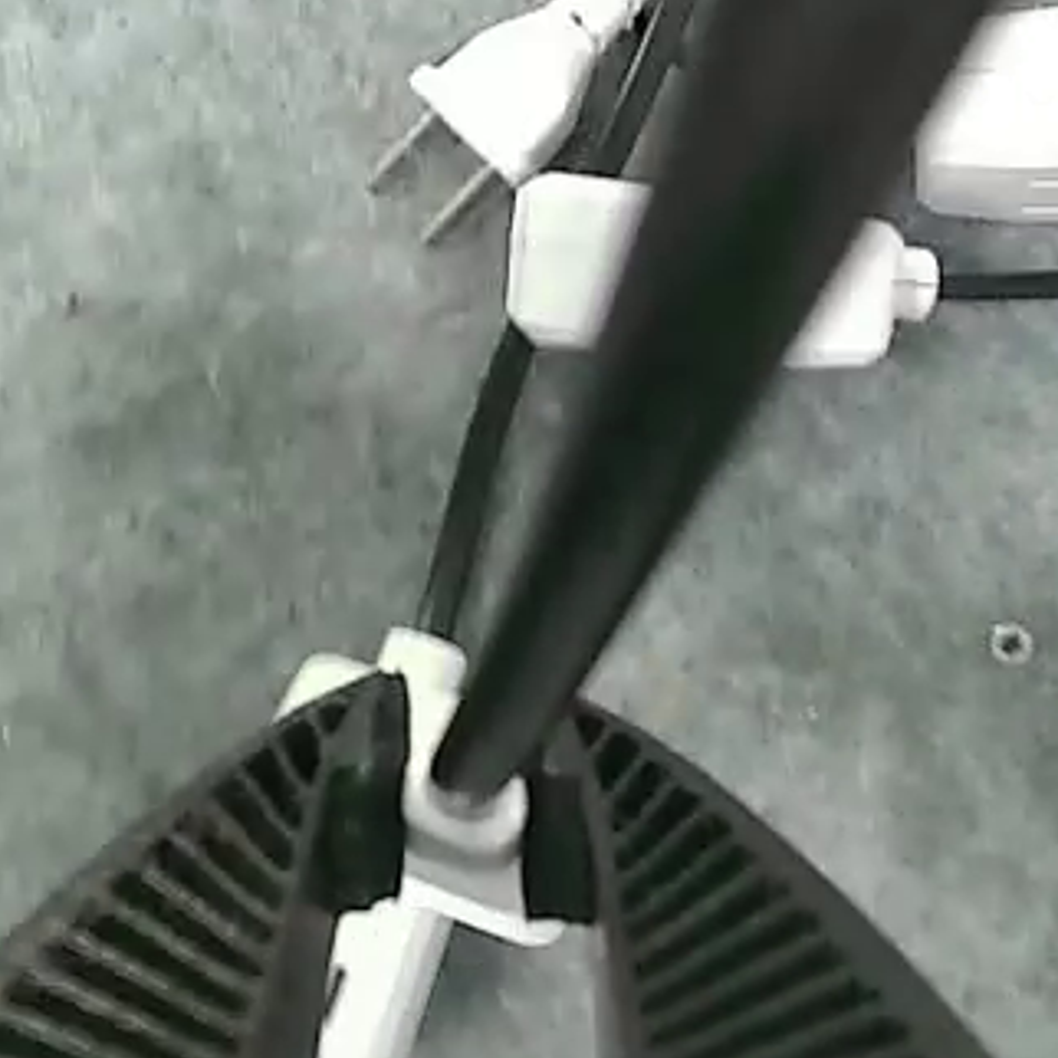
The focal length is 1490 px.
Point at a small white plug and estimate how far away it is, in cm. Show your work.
Location: (510, 87)
Edge pixels: (487, 30), (562, 143)
Size in the image = √((562 - 487)² + (143 - 30)²) = 136 px
Real size ≈ 1.9 cm
Distance from the camera = focal length · real size / size in the image = 1490 · 1.9 / 136 = 20.8 cm
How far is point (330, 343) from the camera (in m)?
0.23
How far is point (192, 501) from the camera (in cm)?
22.8
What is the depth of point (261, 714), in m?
0.22
